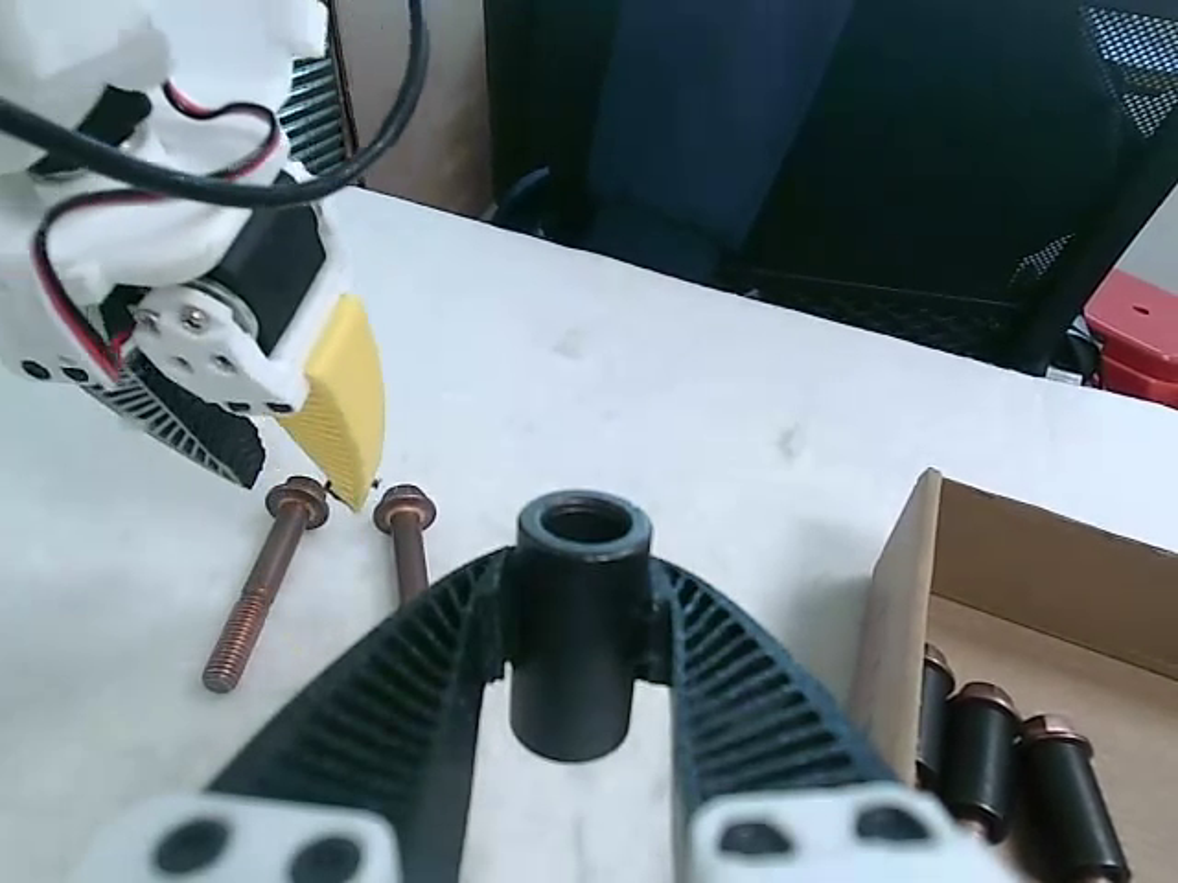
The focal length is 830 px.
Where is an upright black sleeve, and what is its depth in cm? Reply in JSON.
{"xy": [580, 617], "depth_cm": 12.1}
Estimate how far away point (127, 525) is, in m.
0.266
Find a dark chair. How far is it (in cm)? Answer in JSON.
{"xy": [810, 127], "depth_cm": 52.3}
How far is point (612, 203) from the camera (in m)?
0.521
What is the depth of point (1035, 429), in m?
0.399
